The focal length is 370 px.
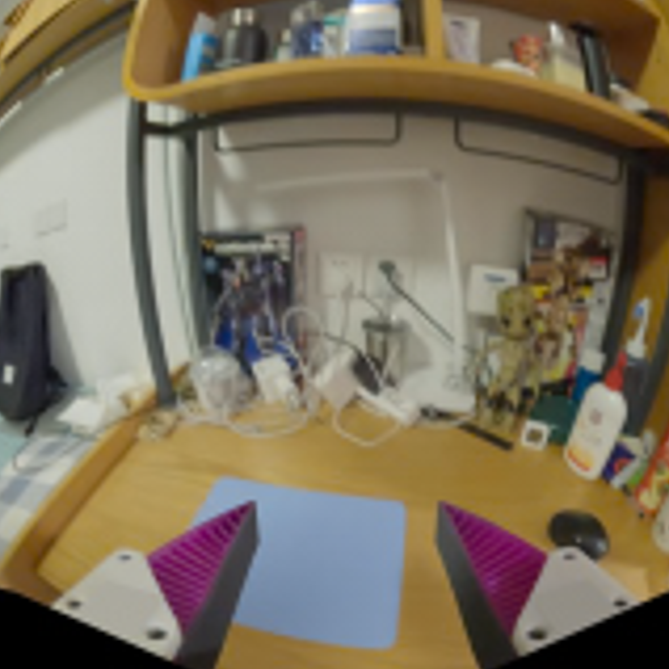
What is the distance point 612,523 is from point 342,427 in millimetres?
471

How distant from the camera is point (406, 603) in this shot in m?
0.303

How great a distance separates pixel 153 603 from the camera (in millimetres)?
68

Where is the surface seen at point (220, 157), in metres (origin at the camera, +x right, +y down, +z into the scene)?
(-0.233, -0.369, 0.673)

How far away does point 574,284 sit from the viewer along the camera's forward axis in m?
0.561

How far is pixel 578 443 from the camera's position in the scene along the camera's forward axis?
451mm

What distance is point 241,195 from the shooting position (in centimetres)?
69.8

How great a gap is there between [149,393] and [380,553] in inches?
19.68

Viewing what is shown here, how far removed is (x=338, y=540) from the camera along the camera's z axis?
1.278ft

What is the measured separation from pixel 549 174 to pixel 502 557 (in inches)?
27.56

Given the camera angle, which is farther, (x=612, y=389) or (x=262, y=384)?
(x=262, y=384)

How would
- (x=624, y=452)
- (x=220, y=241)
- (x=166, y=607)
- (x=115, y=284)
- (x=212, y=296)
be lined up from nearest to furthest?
(x=166, y=607) → (x=624, y=452) → (x=220, y=241) → (x=212, y=296) → (x=115, y=284)

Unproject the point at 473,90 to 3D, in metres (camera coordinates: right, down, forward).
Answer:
(0.179, -0.328, 0.379)

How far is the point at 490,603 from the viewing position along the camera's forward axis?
0.235 ft

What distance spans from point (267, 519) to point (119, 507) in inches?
8.92

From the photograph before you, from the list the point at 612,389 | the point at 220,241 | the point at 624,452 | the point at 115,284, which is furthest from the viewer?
the point at 115,284

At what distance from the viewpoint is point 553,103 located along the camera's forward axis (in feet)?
1.127

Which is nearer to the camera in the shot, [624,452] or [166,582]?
[166,582]

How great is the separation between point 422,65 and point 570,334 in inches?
21.06

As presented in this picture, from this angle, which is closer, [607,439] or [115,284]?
[607,439]

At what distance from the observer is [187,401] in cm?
66.4

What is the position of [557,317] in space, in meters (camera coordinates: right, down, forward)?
(0.412, -0.039, 0.593)

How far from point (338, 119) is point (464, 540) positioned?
68.7 cm
